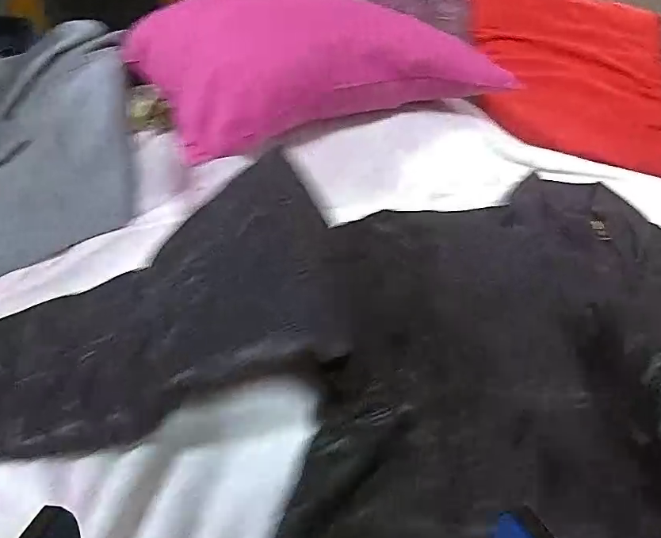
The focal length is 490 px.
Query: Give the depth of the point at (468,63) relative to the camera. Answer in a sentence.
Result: It's roughly 52.0 cm from the lens.
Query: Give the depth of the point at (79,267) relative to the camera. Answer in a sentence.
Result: It's roughly 41.4 cm from the lens.
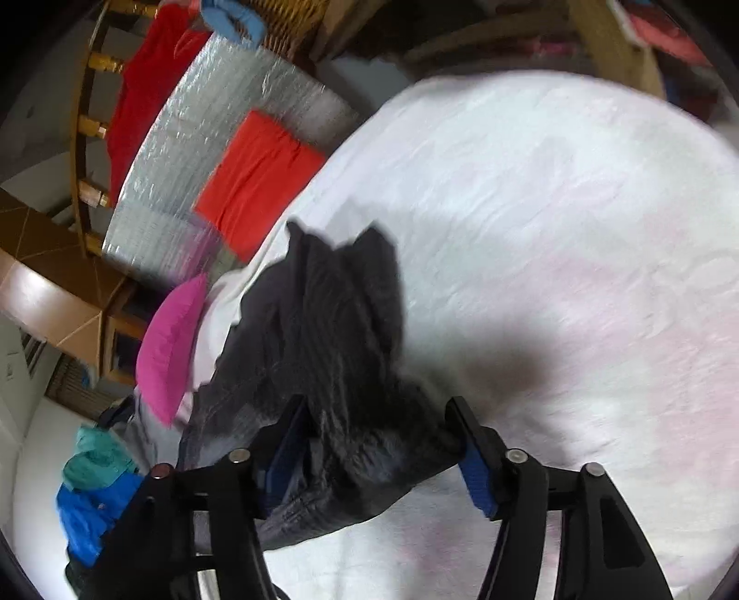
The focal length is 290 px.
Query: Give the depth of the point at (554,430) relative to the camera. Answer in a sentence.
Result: It's roughly 10.5 cm from the lens.
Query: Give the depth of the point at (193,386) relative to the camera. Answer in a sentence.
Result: It's roughly 66.1 cm from the lens.
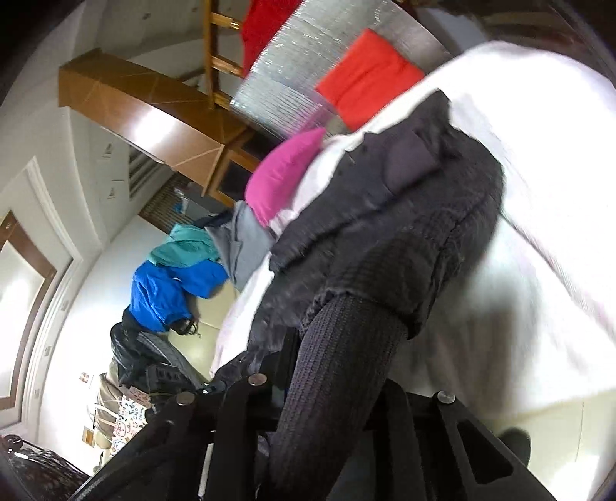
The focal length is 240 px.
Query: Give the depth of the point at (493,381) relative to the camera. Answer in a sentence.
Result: It's roughly 10.0 cm from the lens.
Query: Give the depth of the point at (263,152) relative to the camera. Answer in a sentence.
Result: It's roughly 115.4 cm from the lens.
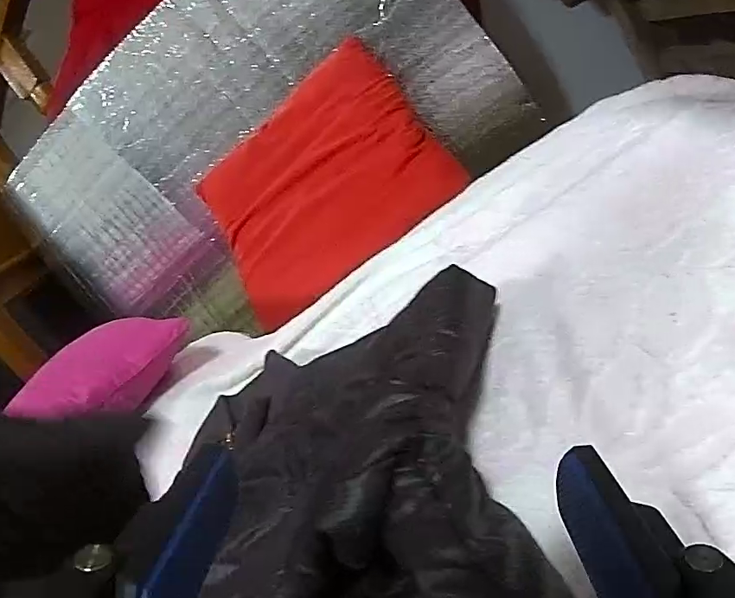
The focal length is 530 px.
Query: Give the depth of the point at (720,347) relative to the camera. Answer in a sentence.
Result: It's roughly 19.8 cm from the lens.
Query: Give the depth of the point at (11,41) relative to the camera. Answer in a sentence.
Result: It's roughly 90.7 cm from the lens.
